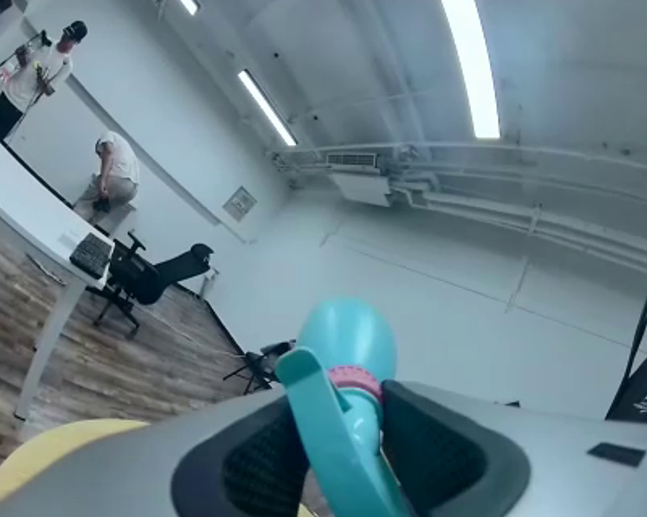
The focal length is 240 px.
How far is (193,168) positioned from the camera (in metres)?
4.247

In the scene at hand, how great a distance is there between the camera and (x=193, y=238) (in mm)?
4633

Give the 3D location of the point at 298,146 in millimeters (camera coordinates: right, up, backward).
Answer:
(-482, 2052, -4248)

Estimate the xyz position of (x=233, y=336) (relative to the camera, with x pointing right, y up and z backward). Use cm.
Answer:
(-157.8, -136.0, -408.3)

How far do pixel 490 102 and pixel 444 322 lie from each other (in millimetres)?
2165

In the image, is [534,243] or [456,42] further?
[534,243]

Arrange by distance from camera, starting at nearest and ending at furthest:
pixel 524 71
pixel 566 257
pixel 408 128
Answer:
pixel 524 71 < pixel 566 257 < pixel 408 128

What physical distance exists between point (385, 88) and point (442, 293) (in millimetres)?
2567

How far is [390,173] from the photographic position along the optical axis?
3263mm

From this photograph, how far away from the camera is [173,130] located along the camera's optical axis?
3778 mm

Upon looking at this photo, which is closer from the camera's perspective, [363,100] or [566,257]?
[566,257]

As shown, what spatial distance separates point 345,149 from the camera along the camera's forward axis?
3517 millimetres

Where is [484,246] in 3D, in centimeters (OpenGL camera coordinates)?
(196.4, 15.1, -262.0)

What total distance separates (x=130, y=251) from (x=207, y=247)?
0.827 meters

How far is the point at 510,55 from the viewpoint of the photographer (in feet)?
5.075

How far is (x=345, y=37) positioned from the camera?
2346 mm

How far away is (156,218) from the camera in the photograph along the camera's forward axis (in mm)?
4068

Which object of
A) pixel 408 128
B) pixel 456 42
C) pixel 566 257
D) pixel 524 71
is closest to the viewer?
pixel 456 42

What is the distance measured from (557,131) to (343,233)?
10.790 feet

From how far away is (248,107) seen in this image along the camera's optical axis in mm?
4249

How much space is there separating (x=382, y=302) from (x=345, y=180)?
6.626 ft

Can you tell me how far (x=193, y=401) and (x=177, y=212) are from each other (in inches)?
142.81
